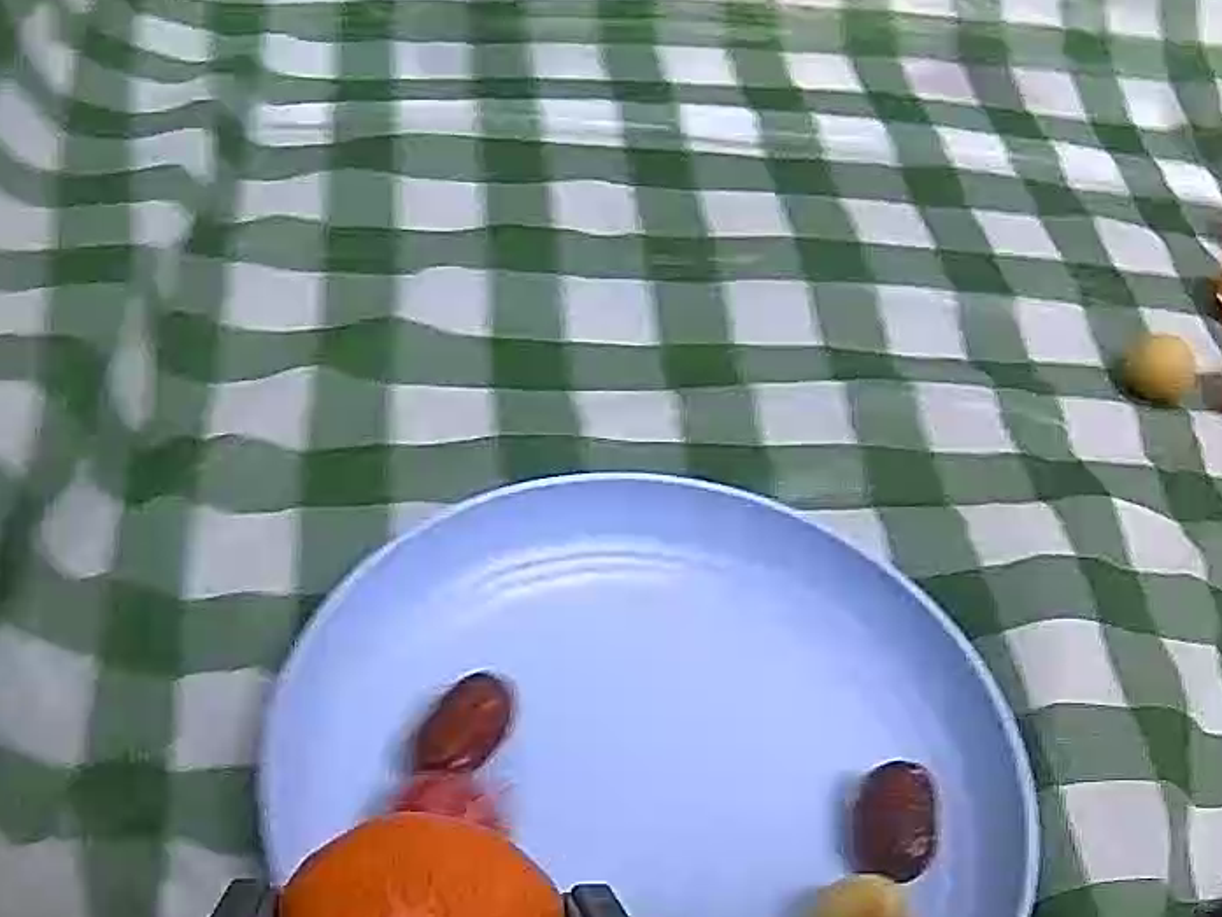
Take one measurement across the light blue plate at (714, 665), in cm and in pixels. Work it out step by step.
True size ~ 20.0 cm
Edges: (302, 633), (1034, 813)
Size in the image = sqrt((1034 - 302)**2 + (813 - 633)**2) = 754 px
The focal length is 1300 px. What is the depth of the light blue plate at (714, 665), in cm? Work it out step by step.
Distance from the camera = focal length * true size / size in the image = 1300 * 20.0 / 754 = 34.5 cm
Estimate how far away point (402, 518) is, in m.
0.396
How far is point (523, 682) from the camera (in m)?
0.357
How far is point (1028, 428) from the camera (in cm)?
43.5
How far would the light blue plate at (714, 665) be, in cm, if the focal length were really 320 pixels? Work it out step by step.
Distance from the camera = focal length * true size / size in the image = 320 * 20.0 / 754 = 8.5 cm
